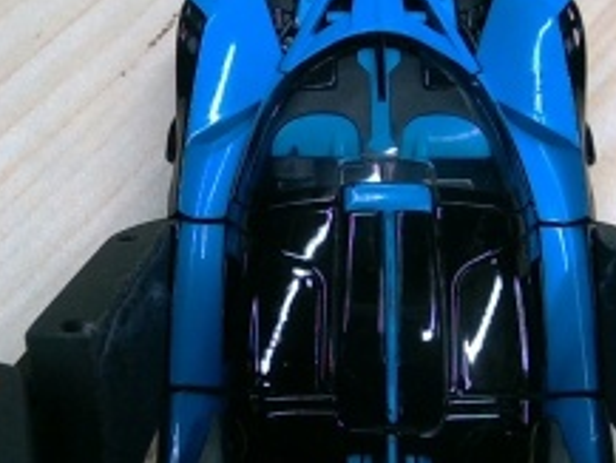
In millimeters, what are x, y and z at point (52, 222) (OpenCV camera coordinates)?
(-52, -2, 126)

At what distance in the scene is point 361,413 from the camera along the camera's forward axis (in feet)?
0.239

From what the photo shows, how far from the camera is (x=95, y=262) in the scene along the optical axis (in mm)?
77

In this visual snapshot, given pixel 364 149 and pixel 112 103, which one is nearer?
pixel 364 149

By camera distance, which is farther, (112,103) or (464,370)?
(112,103)

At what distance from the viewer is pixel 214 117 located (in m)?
0.087

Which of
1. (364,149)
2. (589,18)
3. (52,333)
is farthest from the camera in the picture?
(589,18)

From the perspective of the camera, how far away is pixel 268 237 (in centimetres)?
8.2

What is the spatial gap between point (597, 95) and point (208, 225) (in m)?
0.084

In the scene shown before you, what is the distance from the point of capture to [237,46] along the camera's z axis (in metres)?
0.090

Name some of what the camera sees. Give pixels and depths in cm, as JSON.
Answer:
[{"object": "blue toy car", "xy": [378, 205], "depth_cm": 7.8}]

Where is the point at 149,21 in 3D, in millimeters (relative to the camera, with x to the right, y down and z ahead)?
(-35, -46, 135)

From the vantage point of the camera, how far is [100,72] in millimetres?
133

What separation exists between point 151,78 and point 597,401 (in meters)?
0.104

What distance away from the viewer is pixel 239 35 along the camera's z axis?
0.298 feet

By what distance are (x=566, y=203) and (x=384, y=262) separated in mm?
27

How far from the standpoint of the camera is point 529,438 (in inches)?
2.93

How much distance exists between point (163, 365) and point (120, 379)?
0.011 m
